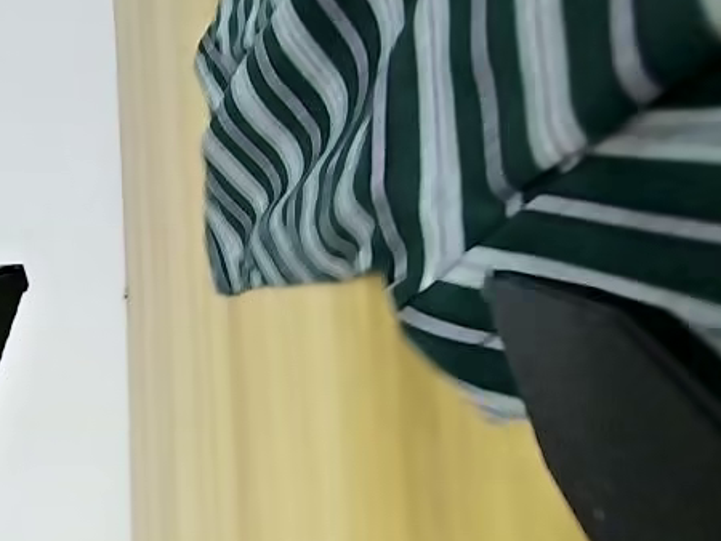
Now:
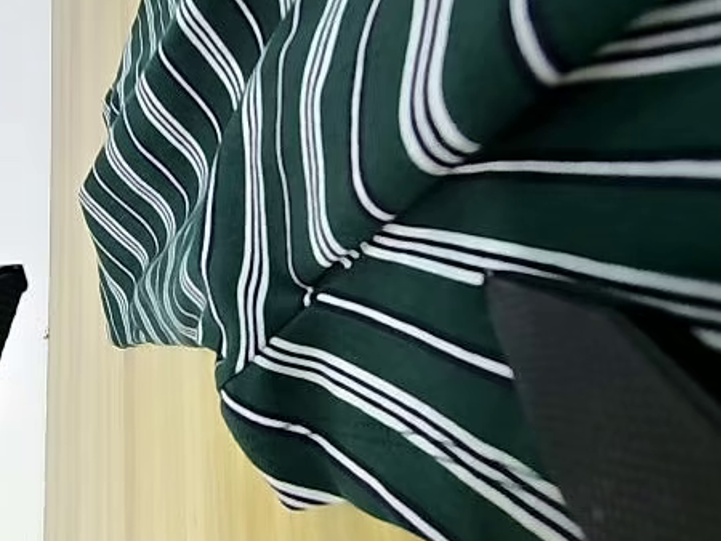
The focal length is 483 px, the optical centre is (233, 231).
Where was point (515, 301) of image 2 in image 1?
on the gripper
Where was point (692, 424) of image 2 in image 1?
on the gripper
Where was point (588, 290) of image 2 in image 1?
on the gripper
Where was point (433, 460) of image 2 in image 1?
hidden
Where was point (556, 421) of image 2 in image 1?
on the gripper
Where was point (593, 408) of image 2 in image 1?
on the gripper
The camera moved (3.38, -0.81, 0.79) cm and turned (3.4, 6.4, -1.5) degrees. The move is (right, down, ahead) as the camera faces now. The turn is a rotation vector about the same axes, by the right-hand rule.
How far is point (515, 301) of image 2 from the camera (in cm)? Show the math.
In image 1: it moves with the camera, so can't triangulate
Depth by eye: about 7.6 cm
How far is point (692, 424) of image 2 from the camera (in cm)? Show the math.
In image 1: it moves with the camera, so can't triangulate
Depth by eye: about 4.8 cm
